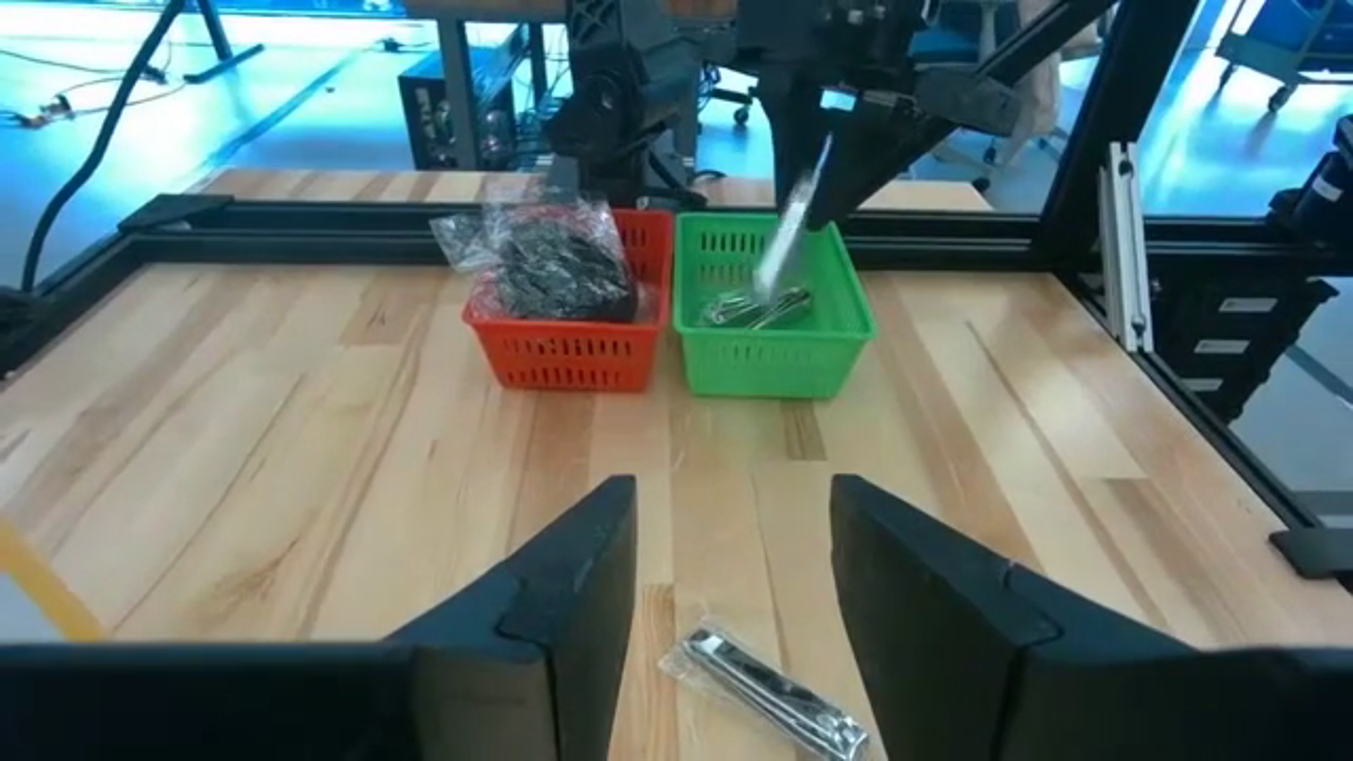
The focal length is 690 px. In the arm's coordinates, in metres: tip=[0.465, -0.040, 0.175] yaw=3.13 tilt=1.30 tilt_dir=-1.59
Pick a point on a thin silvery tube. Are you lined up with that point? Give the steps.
Thin silvery tube: at (798, 218)
Spot straight below the gripper: below the image
Gap right in the image ≈ 0.060 m
Gap up in the image ≈ 0.311 m
Image right, in the arm's axes = (cos(yaw), sin(yaw)) = (cos(3.13), sin(3.13)) = (-1.000, 0.012)
Image up, in the arm's axes = (-sin(yaw), cos(yaw)) = (-0.012, -1.000)
Move = gap right · image right + gap up · image up = 0.060 · (-1.000, 0.012) + 0.311 · (-0.012, -1.000) = (-0.064, -0.310) m
New position = tip + move = (0.465, -0.040) + (-0.064, -0.310) = (0.401, -0.350) m
Length of the move = √((-0.064)² + (-0.310)²) = 0.317 m
Lined up (within 0.02 m)? 0.317 ≥ 0.02, so no
